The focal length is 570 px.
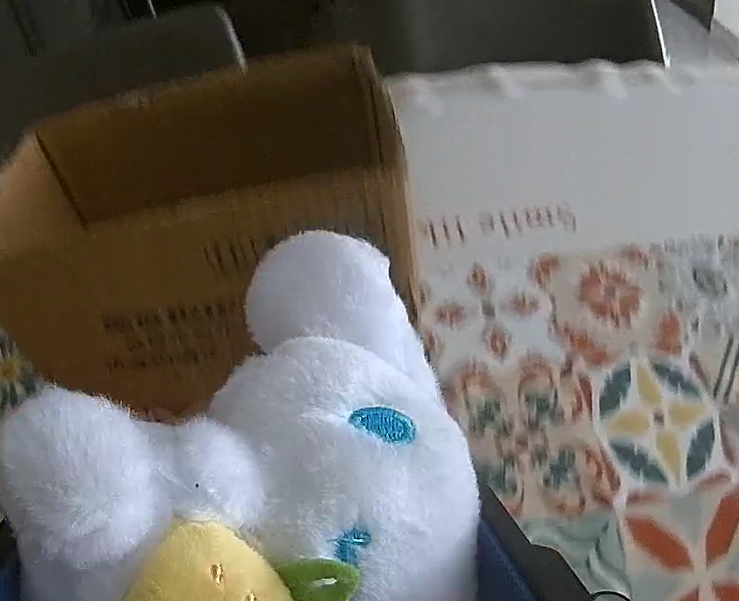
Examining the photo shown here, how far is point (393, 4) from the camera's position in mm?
614

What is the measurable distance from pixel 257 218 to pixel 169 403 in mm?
162

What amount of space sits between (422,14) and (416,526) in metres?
0.652

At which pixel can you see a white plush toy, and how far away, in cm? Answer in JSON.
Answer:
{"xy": [245, 533], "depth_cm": 7.8}

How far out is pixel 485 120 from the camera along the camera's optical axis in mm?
542

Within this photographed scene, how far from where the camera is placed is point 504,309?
0.383 m

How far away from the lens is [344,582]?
0.079m

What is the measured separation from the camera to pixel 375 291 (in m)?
0.126

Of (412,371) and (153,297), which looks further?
(153,297)

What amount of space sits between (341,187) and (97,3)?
147.9 centimetres

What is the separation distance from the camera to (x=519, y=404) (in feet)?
1.097

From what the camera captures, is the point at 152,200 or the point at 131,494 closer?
the point at 131,494

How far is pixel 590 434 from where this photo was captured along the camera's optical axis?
0.316 m

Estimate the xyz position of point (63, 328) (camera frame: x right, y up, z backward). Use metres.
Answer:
(-0.166, -0.014, -0.279)

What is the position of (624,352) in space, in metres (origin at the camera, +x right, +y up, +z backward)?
(0.170, -0.031, -0.351)

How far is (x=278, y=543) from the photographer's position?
0.258 ft

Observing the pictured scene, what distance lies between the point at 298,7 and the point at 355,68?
2.763 meters

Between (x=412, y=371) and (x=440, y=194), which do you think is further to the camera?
(x=440, y=194)
